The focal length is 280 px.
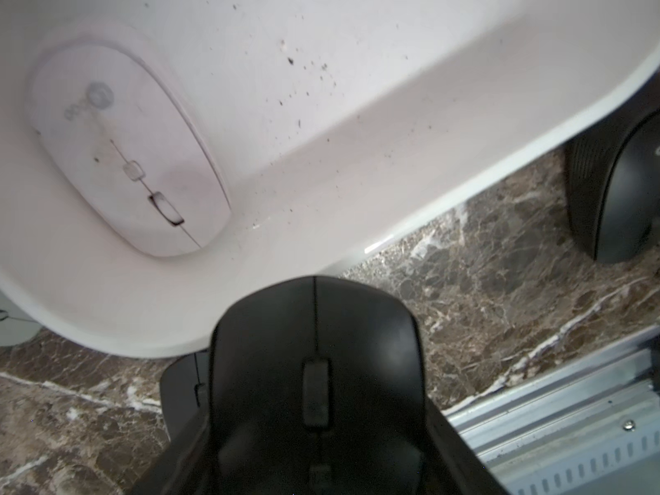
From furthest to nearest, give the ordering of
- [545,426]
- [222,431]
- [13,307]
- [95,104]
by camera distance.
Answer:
1. [545,426]
2. [13,307]
3. [95,104]
4. [222,431]

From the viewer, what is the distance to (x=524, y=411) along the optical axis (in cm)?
22.4

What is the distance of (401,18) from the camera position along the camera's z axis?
0.132m

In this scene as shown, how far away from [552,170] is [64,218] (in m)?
0.250

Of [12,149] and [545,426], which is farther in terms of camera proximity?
[545,426]

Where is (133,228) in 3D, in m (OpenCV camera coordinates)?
(-0.086, -0.008, 0.118)

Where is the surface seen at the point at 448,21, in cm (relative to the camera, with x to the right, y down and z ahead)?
(5.7, -10.2, 13.6)

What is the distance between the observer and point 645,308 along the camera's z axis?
0.210m

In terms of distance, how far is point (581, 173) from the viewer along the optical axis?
16.0 cm

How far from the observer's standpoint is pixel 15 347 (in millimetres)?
156

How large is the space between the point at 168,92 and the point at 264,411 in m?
0.125

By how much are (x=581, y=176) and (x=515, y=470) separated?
0.229 metres

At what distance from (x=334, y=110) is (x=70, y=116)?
0.109 metres

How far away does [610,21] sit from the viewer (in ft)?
0.327

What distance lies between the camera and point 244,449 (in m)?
0.066

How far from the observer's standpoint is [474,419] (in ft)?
0.721

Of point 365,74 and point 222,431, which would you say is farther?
point 365,74

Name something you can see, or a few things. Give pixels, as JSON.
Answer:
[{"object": "black mouse", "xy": [313, 364]}]
